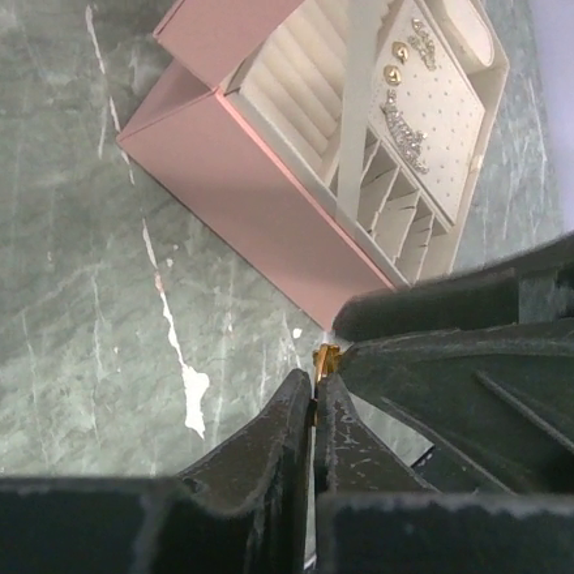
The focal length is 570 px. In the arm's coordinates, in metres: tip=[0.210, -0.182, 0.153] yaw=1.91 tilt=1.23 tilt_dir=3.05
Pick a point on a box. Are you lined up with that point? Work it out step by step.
Box: pixel (258, 133)
Spot straight below the gripper: (68, 381)
Offset right in the picture ≈ 0.034 m
Offset up in the picture ≈ 0.102 m
Picture right, in the arm's axes = (cos(yaw), sin(yaw)) = (cos(1.91), sin(1.91)) = (-0.333, 0.943)
Picture up, in the arm's axes = (-sin(yaw), cos(yaw)) = (-0.943, -0.333)
Move = offset right × picture right + offset up × picture up = 0.034 × (-0.333, 0.943) + 0.102 × (-0.943, -0.333) = (-0.108, -0.002) m
Goal = tip + move = (0.210, -0.182) + (-0.108, -0.002) = (0.102, -0.184) m
Distance to move = √((-0.108)² + (-0.002)²) = 0.108 m
Lined up (within 0.02 m)? 0.108 ≥ 0.02, so no
